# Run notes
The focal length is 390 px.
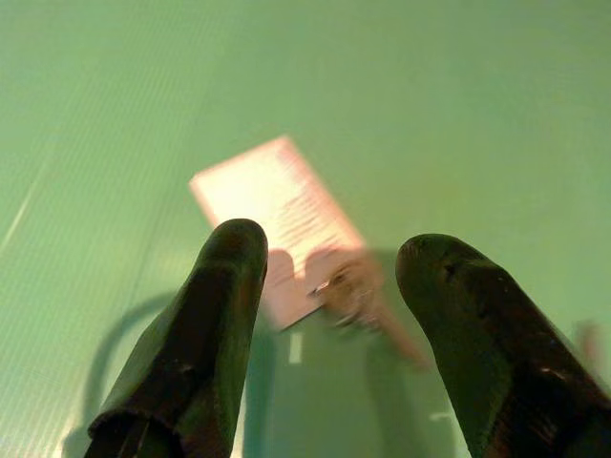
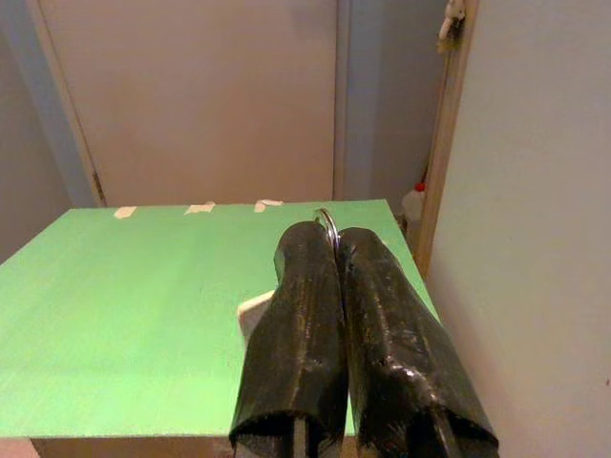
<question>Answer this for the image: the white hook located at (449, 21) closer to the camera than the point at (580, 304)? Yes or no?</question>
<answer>No.</answer>
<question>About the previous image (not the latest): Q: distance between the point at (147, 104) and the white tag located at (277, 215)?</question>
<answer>It comes to 7.9 centimetres.</answer>
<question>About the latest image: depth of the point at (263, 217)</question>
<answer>Estimated at 66.8 centimetres.</answer>
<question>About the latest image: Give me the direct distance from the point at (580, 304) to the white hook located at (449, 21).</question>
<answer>About 70.1 centimetres.</answer>
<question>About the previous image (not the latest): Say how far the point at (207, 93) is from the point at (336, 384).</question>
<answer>13.5 centimetres or so.</answer>
